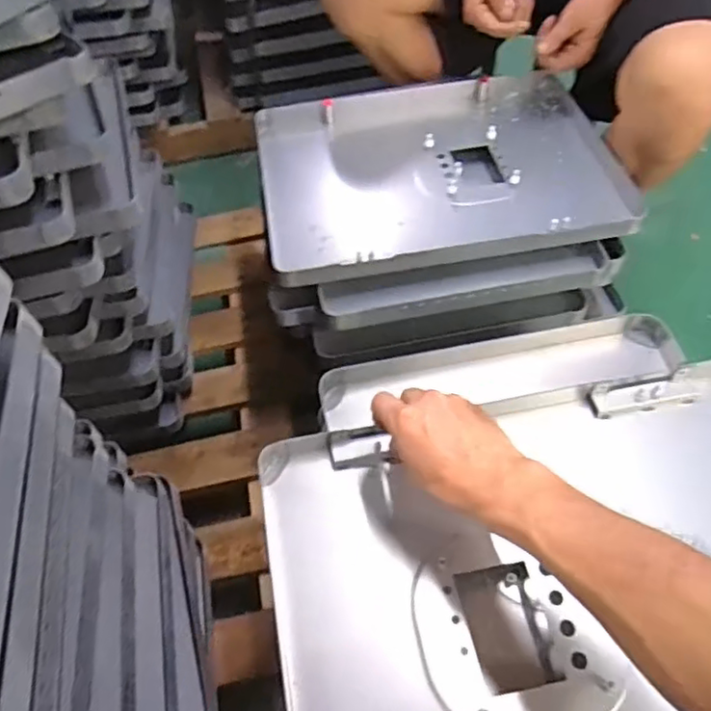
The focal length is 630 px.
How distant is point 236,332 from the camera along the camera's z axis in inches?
41.81

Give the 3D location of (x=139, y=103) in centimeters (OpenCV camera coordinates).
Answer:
(-47.8, -55.7, 139.5)

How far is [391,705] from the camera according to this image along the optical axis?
1.449ft

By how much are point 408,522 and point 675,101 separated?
600 mm

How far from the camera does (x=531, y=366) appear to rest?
678 millimetres

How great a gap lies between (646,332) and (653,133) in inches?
12.54

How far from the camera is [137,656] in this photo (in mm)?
582

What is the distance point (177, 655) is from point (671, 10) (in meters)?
0.977

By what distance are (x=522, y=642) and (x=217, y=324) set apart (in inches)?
29.64

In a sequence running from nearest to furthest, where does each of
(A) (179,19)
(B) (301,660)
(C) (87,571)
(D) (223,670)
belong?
(B) (301,660) < (C) (87,571) < (D) (223,670) < (A) (179,19)

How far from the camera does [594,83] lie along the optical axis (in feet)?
3.011

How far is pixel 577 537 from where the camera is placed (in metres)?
0.361

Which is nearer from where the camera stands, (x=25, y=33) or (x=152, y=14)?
(x=25, y=33)

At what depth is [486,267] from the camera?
2.464 feet

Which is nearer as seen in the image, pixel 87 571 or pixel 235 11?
pixel 87 571

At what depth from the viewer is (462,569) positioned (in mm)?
487

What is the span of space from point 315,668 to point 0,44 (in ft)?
1.931

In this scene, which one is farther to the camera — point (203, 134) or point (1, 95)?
point (203, 134)

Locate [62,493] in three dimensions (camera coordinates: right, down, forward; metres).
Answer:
(-0.236, 0.111, 0.508)

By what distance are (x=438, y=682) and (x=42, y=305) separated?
563mm

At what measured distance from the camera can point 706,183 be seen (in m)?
1.312

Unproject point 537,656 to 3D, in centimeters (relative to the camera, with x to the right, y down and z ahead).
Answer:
(13.8, 22.8, 47.8)

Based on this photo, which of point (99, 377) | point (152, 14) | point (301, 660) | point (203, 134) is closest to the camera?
point (301, 660)
